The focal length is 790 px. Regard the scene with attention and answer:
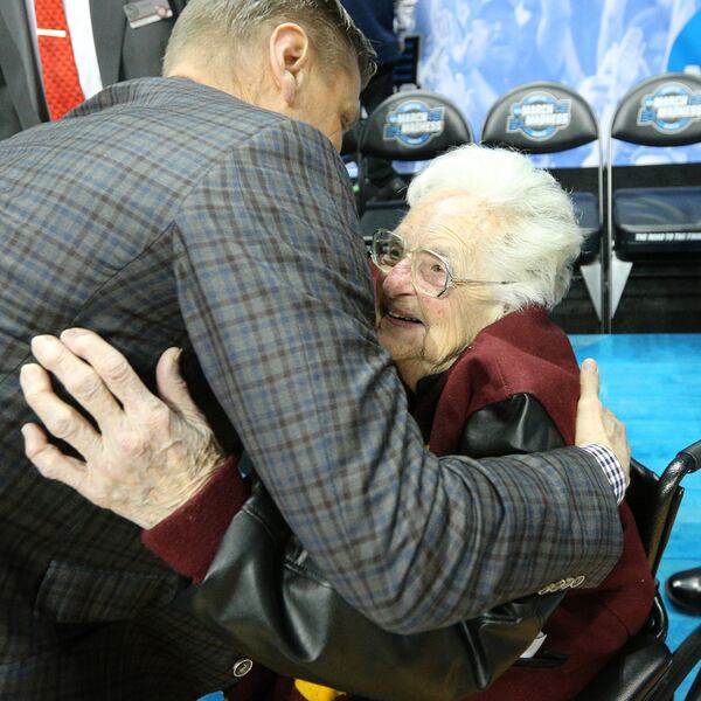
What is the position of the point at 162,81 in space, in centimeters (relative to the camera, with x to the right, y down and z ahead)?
(-25, -37, 108)

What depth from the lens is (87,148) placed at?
0.93 metres

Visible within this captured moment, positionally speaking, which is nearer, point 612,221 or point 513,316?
point 513,316

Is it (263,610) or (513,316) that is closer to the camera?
(263,610)

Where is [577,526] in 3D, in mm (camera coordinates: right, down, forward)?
(285, 221, 994)

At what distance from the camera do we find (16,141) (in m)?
1.06

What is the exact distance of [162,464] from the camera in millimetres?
955

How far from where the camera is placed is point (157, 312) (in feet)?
3.05

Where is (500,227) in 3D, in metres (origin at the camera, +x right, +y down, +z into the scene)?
(0.29, -0.24, 1.51)

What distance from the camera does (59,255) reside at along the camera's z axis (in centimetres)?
90

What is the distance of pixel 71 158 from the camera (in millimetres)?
928

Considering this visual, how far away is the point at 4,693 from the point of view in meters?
1.01

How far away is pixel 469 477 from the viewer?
3.02 feet

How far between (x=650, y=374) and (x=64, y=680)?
9.26 ft

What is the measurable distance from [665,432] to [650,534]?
5.12 ft

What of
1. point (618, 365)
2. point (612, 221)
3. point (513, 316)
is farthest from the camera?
point (612, 221)

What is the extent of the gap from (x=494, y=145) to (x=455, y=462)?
365 cm

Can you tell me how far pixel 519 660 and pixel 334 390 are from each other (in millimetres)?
693

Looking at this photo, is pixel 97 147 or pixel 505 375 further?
pixel 505 375

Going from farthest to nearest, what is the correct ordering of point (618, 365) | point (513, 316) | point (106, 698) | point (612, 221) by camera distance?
point (612, 221)
point (618, 365)
point (513, 316)
point (106, 698)

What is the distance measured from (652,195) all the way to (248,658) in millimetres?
3836

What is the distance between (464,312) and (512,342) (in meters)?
0.19

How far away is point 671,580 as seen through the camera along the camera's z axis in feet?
7.09
